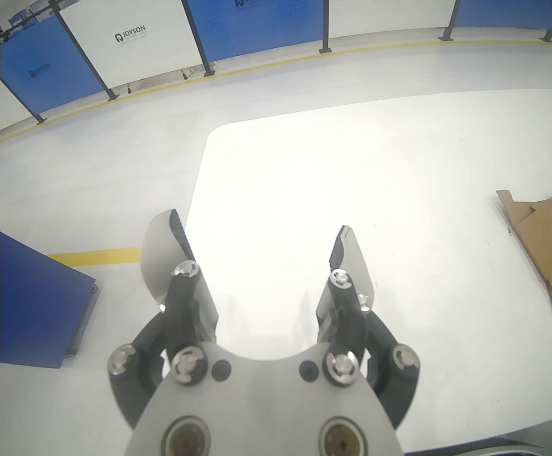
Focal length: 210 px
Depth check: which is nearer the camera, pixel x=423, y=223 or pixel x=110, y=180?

Pixel x=423, y=223.

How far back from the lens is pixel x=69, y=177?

I'd estimate 1.94 m.

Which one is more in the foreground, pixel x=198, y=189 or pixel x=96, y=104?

Pixel x=198, y=189 is the nearer one.

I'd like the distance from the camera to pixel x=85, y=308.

Estimated at 1.09 m.

